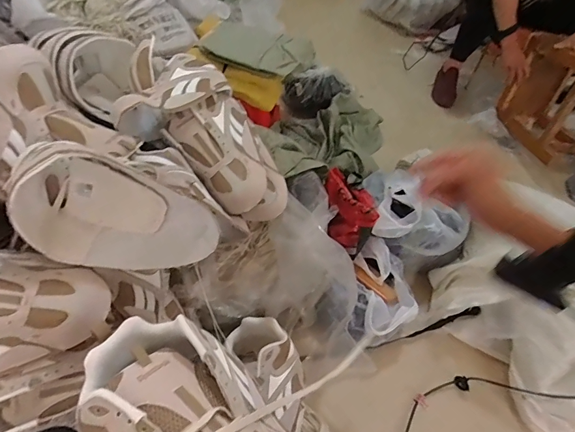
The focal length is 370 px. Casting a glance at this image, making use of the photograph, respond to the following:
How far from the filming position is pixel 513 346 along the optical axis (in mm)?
771

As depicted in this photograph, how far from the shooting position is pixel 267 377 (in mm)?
615

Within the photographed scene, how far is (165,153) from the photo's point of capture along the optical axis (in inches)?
22.95

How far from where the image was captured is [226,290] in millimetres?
715

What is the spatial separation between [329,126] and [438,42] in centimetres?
97.2

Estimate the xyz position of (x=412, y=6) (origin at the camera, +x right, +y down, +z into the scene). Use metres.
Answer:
(0.571, -0.955, 1.681)

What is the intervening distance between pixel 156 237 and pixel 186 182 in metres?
0.10

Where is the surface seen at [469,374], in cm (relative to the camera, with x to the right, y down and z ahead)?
(40.2, 35.0, 81.1)

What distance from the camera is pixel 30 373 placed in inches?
18.54

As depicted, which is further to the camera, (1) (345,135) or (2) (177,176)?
(1) (345,135)

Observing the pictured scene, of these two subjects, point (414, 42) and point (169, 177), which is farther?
point (414, 42)

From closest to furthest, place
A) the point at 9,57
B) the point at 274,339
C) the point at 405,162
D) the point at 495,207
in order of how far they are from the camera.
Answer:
the point at 495,207
the point at 9,57
the point at 274,339
the point at 405,162

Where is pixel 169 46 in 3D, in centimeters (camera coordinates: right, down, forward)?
(-38.6, -55.5, 120.6)

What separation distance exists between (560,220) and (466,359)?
0.39 meters

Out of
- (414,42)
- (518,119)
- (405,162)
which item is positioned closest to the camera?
(405,162)

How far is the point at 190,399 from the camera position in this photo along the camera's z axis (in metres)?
0.34

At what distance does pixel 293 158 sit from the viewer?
84.7cm

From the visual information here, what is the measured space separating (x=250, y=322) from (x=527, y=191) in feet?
2.35

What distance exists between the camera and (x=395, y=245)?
832mm

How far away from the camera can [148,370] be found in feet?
1.15

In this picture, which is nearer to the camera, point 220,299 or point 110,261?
point 110,261

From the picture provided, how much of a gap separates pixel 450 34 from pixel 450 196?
1.51m

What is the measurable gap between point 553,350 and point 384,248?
382mm
